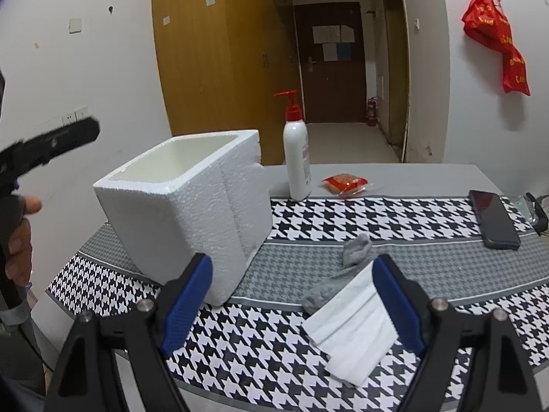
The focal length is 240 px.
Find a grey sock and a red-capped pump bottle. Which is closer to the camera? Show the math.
Grey sock: at (353, 250), depth: about 28.3 cm
Red-capped pump bottle: at (297, 161), depth: about 41.1 cm
Compare the depths: 28.3 < 41.1
Closer: grey sock
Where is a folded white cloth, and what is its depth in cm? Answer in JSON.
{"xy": [353, 331], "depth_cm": 20.2}
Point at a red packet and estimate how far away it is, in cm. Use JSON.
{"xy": [343, 184], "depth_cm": 44.2}
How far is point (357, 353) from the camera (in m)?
0.182
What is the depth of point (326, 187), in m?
0.487
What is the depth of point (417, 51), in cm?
138.0
